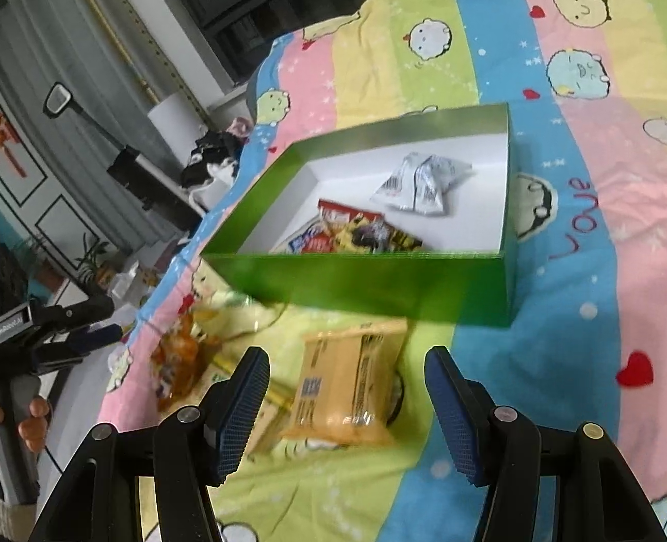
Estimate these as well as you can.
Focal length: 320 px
With the point at 282,229 set to zero depth, the point at 247,42 sits at 66 centimetres.
The scene depth at the point at 507,262 is 15 centimetres.
The distance between the lens and the point at 410,233 is 28 centimetres.
Of the point at 500,155 and the point at 438,84, the one nearer the lens is the point at 500,155.
The point at 540,175 has a depth from the camera of 25 centimetres.
